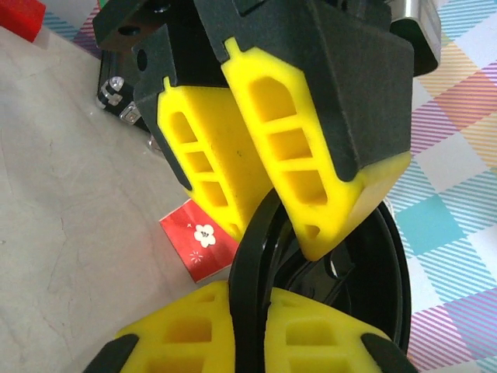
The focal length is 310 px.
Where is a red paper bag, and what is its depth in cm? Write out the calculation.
Position in the image: (206, 249)
Edges: (182, 206), (220, 270)
Apparent size = √((220 - 182)² + (270 - 206)²) = 74 px
True size ≈ 10.7 cm
Depth = focal length · true size / apparent size = 310 · 10.7 / 74 = 44.8 cm
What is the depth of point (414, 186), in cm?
59.3
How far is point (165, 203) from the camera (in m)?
0.498
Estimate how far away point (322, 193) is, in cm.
7.7
